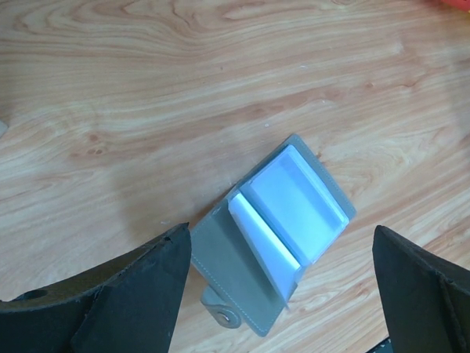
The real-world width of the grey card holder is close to 9.8cm.
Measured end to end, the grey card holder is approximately 16.4cm.
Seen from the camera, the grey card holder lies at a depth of 29.5cm.
